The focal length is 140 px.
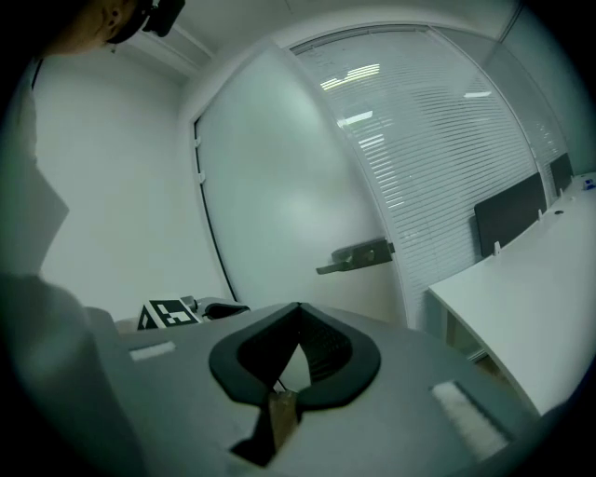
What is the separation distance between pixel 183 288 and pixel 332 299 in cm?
86.6

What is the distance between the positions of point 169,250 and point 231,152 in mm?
712

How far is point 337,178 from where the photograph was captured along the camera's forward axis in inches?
21.44

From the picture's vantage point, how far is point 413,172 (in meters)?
0.43

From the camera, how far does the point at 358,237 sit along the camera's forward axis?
0.53 m

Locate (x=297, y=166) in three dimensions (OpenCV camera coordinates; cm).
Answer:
(-0.8, -31.0, 59.5)

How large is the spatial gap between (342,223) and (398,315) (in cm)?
47.7

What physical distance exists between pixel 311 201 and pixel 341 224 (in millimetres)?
159

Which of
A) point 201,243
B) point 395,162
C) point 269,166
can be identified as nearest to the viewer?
point 395,162

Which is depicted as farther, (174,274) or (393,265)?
(174,274)

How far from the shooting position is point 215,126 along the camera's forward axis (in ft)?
2.49

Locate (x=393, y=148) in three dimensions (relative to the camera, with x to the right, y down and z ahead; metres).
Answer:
(0.377, -0.347, 0.449)

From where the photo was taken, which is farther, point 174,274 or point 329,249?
point 174,274

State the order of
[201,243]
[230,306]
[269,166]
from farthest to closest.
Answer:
[201,243]
[269,166]
[230,306]

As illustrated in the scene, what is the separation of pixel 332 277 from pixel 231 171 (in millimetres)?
771

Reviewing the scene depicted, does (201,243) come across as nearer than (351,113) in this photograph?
No

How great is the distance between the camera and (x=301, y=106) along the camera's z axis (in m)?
0.56

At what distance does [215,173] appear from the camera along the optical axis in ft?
2.51

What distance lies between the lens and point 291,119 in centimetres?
58.4

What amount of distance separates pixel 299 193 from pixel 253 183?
0.842 feet

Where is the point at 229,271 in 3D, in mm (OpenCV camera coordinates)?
(-414, 216, 770)

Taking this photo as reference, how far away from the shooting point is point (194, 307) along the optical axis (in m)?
0.18

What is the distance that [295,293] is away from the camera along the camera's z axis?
639mm
